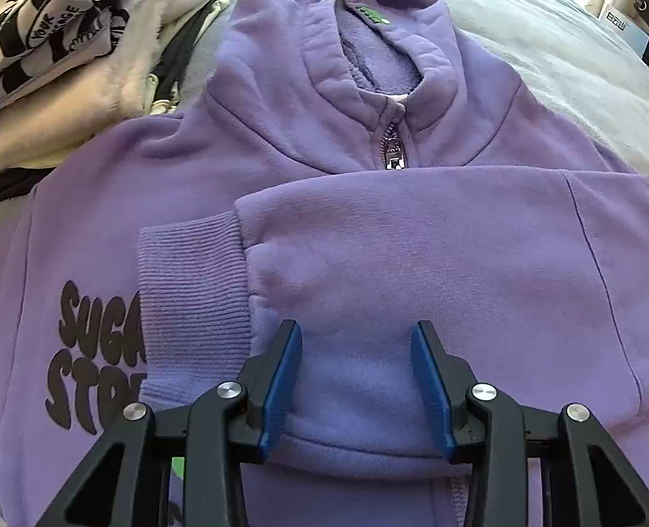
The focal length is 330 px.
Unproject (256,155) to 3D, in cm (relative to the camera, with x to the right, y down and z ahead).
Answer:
(-3.7, -5.7, 16.4)

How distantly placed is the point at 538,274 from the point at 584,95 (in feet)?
0.913

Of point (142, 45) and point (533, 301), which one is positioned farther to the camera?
point (142, 45)

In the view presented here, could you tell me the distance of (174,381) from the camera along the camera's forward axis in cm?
11.4

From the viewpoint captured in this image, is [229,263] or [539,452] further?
[229,263]

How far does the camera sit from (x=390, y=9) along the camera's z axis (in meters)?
0.250

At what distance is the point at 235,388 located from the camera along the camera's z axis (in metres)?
0.082

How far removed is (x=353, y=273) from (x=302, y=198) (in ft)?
0.140

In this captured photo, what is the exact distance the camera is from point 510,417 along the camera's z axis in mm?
64

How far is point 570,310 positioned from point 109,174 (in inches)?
10.30

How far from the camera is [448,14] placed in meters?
0.213

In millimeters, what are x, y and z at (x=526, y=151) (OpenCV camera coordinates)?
(130, -73, 173)

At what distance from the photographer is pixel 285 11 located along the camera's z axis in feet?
0.600

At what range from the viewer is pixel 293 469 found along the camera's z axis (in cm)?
10.6

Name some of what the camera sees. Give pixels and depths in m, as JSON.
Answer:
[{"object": "dark lettering", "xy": [87, 374], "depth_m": 0.114}, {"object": "ribbed cuff", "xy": [190, 303], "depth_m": 0.125}, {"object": "purple zip hoodie", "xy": [300, 113], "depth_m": 0.174}]

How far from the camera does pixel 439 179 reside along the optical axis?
0.508 ft

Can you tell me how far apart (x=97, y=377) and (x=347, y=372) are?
0.113m

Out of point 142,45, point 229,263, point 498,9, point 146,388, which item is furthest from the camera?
point 498,9
